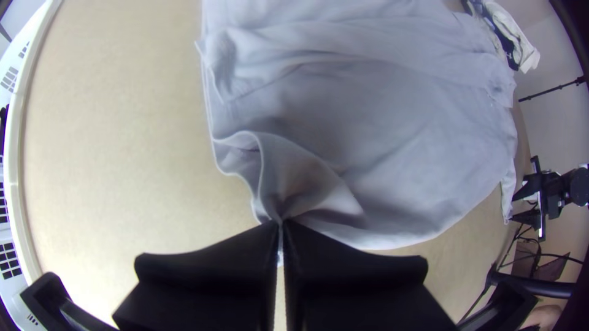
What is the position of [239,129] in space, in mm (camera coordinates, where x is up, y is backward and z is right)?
(26, -135, -26)

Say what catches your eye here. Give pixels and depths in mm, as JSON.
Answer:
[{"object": "t-shirt", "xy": [392, 141], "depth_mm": 160}]

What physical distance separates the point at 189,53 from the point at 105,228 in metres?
0.15

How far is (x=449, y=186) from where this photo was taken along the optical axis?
0.563 ft

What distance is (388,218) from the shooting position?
0.511 feet

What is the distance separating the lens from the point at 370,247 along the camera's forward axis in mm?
150

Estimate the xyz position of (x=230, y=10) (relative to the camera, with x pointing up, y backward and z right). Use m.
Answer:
(0.135, -0.138, -0.041)

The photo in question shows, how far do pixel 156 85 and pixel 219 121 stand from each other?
0.199 ft

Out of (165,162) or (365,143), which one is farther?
(365,143)

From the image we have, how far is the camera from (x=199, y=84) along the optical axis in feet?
0.45

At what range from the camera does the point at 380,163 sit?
0.515ft

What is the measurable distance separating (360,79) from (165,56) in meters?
0.16

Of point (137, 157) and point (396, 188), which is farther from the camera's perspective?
point (396, 188)

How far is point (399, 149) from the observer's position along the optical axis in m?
0.16

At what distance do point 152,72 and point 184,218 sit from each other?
11.3 centimetres

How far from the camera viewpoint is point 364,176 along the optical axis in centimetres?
15.4

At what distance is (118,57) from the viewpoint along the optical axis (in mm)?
123

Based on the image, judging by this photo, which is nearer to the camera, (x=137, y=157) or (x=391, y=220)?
(x=137, y=157)
